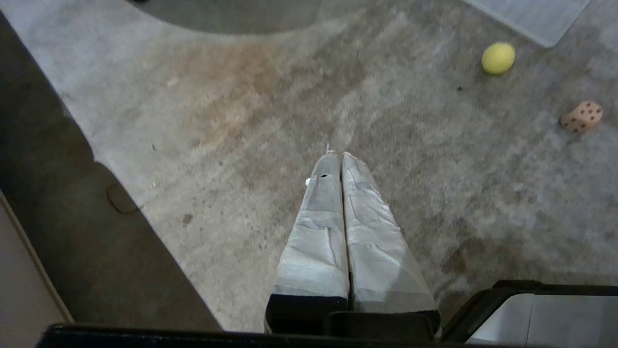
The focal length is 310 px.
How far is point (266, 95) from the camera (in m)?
0.745
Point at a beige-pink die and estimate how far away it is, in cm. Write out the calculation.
Pixel: (581, 116)
Opposite edges: (575, 108), (590, 128)
Size in pixels = √((590 − 575)² + (128 − 108)²) = 25 px
True size ≈ 5.1 cm
Distance = focal length × true size ÷ size in pixels = 310 × 5.1 ÷ 25 = 63.2 cm
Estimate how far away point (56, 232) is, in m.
0.683
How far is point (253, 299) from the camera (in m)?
0.625
